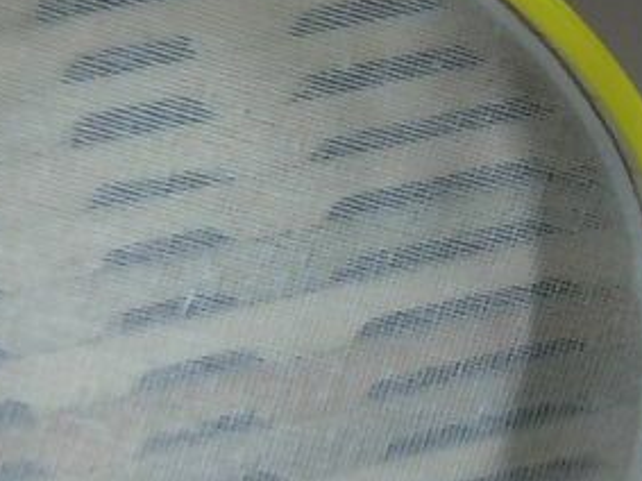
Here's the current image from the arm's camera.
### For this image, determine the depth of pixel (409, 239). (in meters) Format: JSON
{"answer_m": 0.236}

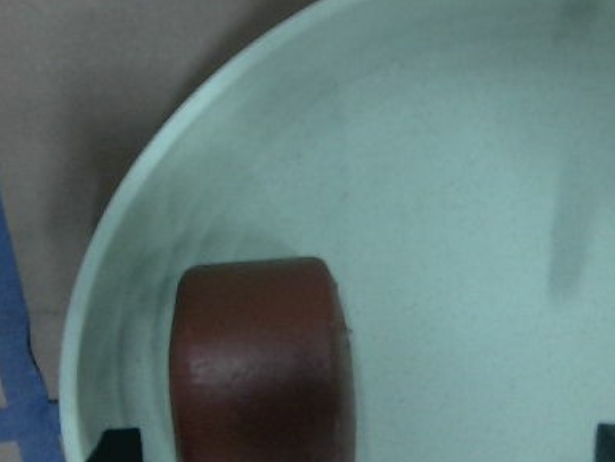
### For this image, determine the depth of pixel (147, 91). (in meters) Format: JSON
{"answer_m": 0.157}

